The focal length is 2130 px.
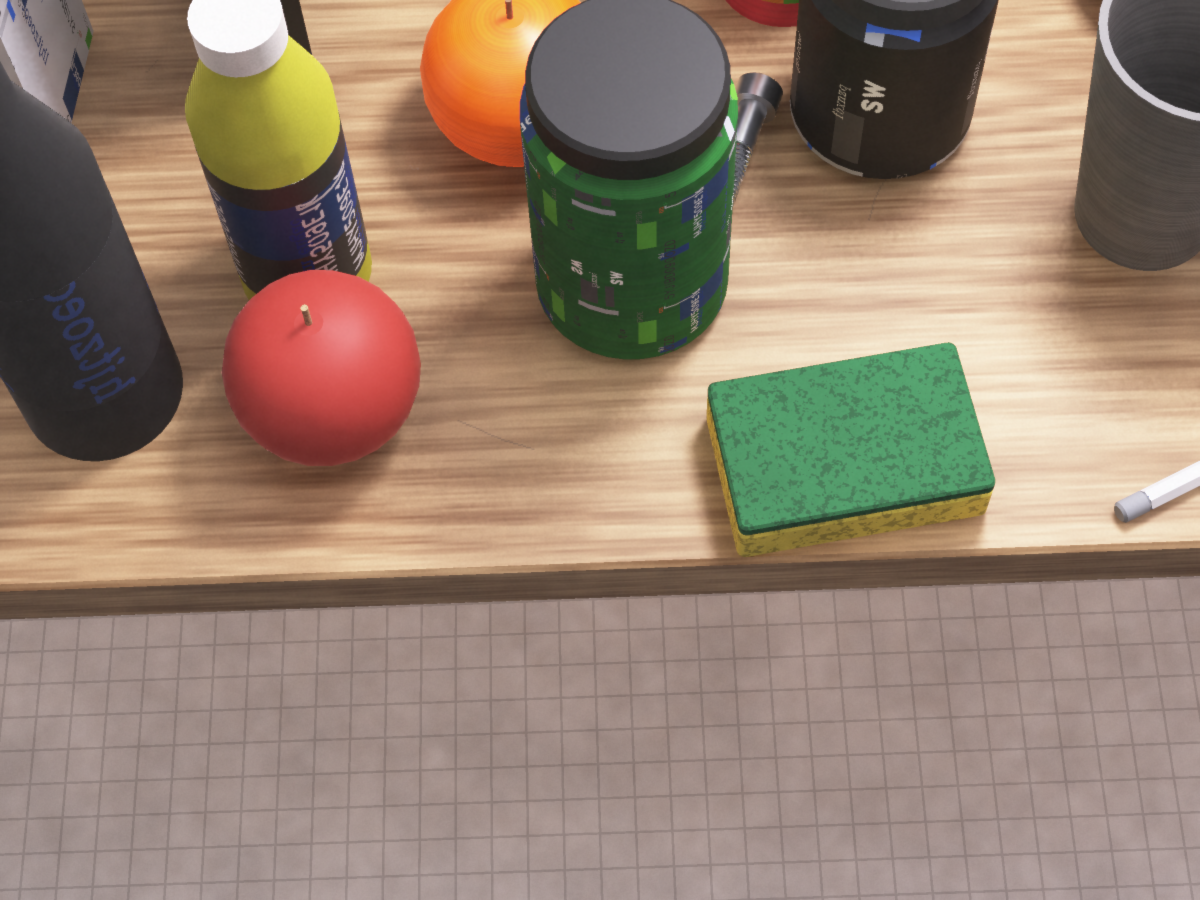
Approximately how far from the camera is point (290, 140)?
0.708 metres

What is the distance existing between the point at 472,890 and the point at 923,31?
763 millimetres

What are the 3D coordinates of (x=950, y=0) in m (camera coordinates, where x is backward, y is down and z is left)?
(-0.735, -0.155, -0.121)

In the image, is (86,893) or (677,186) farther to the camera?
(86,893)

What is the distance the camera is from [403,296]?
2.660 feet

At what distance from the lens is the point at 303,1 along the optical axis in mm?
875

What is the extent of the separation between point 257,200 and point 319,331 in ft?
0.162

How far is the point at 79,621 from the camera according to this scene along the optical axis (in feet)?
4.723

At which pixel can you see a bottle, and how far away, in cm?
(271,146), 70.6 cm

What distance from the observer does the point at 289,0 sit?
0.801m

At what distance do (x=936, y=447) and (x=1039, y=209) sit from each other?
0.128 meters

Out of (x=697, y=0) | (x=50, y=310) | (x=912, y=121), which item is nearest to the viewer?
(x=50, y=310)

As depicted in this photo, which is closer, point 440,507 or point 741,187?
point 440,507

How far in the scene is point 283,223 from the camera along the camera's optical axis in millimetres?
743

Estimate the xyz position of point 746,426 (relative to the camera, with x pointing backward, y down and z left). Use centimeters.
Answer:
(-75.4, -0.8, -5.2)

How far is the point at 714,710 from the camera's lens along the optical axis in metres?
1.401

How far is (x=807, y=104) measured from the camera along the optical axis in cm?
80.9

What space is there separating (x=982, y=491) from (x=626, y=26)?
0.202 m
